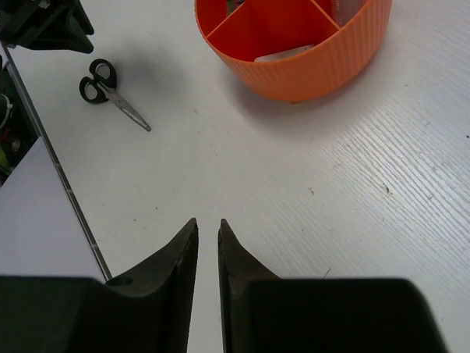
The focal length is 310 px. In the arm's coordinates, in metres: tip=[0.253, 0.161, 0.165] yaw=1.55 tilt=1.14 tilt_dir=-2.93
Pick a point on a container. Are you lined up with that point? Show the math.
Container: pixel (298, 66)
Where the gripper would land if lowered straight down: (286, 240)
Offset right in the picture ≈ 0.036 m
Offset up in the picture ≈ 0.115 m
Picture right, in the arm's axes = (cos(yaw), sin(yaw)) = (cos(1.55), sin(1.55)) = (0.021, 1.000)
Picture up, in the arm's axes = (-sin(yaw), cos(yaw)) = (-1.000, 0.021)
Move = offset right × picture right + offset up × picture up = 0.036 × (0.021, 1.000) + 0.115 × (-1.000, 0.021) = (-0.114, 0.038) m
New position = tip + move = (0.253, 0.161) + (-0.114, 0.038) = (0.139, 0.199) m
Distance to move = √((-0.114)² + 0.038²) = 0.120 m
Lined up (within 0.02 m)? 0.120 ≥ 0.02, so no
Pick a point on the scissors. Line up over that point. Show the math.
Scissors: pixel (113, 88)
Where the gripper would land if lowered straight down: (286, 240)
Offset right in the picture ≈ -0.231 m
Offset up in the picture ≈ 0.209 m
Picture right, in the arm's axes = (cos(yaw), sin(yaw)) = (cos(1.55), sin(1.55)) = (0.021, 1.000)
Picture up, in the arm's axes = (-sin(yaw), cos(yaw)) = (-1.000, 0.021)
Move = offset right × picture right + offset up × picture up = -0.231 × (0.021, 1.000) + 0.209 × (-1.000, 0.021) = (-0.214, -0.227) m
New position = tip + move = (0.253, 0.161) + (-0.214, -0.227) = (0.039, -0.066) m
Distance to move = √((-0.214)² + (-0.227)²) = 0.312 m
Lined up before the move (within 0.02 m)? 0.312 ≥ 0.02, so no
